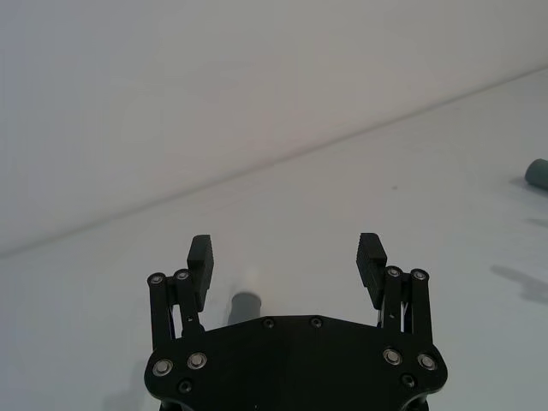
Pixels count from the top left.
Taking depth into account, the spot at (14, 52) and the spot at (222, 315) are 32 centimeters apart.
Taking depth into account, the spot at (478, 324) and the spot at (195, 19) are 39 centimeters apart.
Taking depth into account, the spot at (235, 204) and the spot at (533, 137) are 39 centimeters apart.
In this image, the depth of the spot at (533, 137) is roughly 42 centimeters.
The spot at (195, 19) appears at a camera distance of 37 centimeters.
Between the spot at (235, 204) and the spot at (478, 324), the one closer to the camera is the spot at (478, 324).
